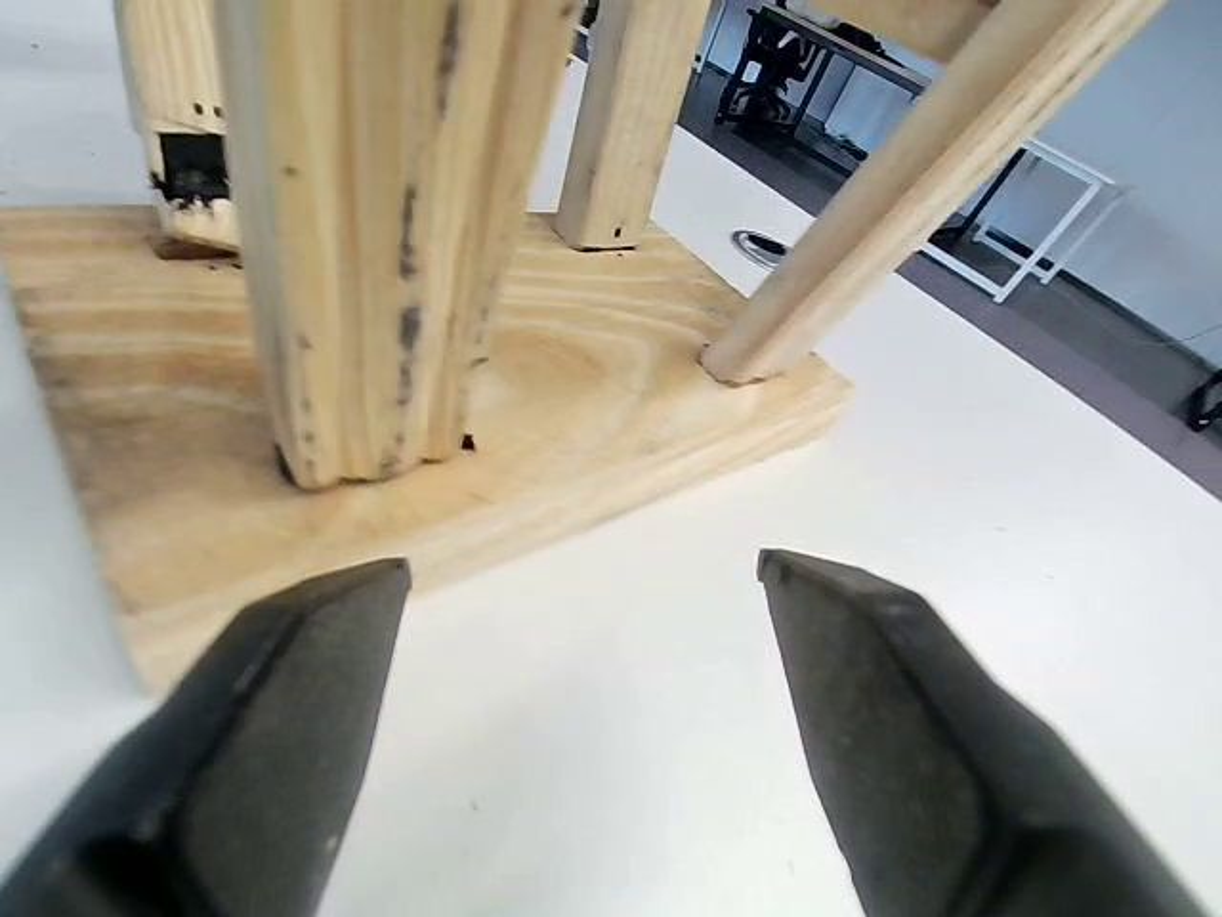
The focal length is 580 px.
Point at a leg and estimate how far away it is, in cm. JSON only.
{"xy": [1037, 48], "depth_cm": 13.1}
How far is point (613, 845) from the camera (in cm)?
12.0
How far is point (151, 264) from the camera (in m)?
0.168
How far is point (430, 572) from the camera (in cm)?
14.2
